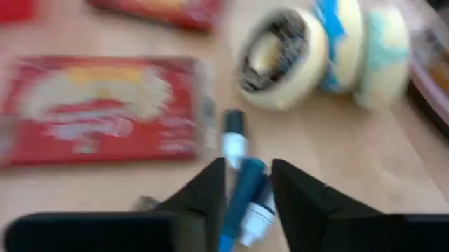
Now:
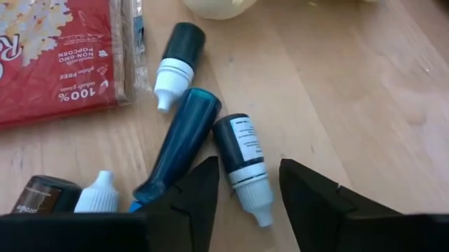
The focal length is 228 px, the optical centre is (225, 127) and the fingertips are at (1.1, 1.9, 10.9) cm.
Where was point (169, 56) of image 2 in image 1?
[231, 131]
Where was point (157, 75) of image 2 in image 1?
[224, 142]
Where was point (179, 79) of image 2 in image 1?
[242, 148]
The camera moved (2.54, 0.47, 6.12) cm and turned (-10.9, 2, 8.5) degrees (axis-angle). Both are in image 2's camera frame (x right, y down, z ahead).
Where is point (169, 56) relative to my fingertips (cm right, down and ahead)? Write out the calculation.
Match in image 1: (231, 131)
Lens distortion: small
Without the rotation = (231, 131) rotated by (10.9, -2, -8.5) degrees = (220, 87)
Disparity in x = 220 - 169 = 51 px
Pixels from centre = 220 - 225 = -5 px
Depth = (focal length * move right - pixels from centre * move ahead) / disparity = (228 * 2.54 - (-5) * 6.12) / 51 = (579.12 - (-30.6)) / 51 = 609.72 / 51 = 12.0 cm
Right of the camera = (x - centre x) * depth / focal length = (169 - 225) * 12.0 / 228 = -2.9 cm
Down from the camera = (y - centre y) * depth / focal length = (56 - 127) * 12.0 / 228 = -3.7 cm
From the fingertips = (right, down, depth) - fingertips = (-2.9, -3.7, 12.0) - (1.1, 1.9, 10.9) = (-4.0, -5.6, 1.1) cm
Between the fingers? no
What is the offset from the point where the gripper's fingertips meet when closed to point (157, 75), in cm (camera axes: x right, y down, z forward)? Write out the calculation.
Match in image 1: (224, 142)
Lens distortion: small
Without the rotation = (224, 142) rotated by (10.9, -2, -8.5) degrees = (215, 99)
Disparity in x = 215 - 157 = 58 px
Pixels from centre = 215 - 225 = -10 px
Depth = (focal length * move right - pixels from centre * move ahead) / disparity = (228 * 2.54 - (-10) * 6.12) / 58 = (579.12 - (-61.2)) / 58 = 640.32 / 58 = 11.0 cm
Right of the camera = (x - centre x) * depth / focal length = (157 - 225) * 11.0 / 228 = -3.3 cm
Down from the camera = (y - centre y) * depth / focal length = (75 - 127) * 11.0 / 228 = -2.5 cm
From the fingertips = (right, down, depth) - fingertips = (-3.3, -2.5, 11.0) - (1.1, 1.9, 10.9) = (-4.4, -4.4, 0.1) cm
Between the fingers? no
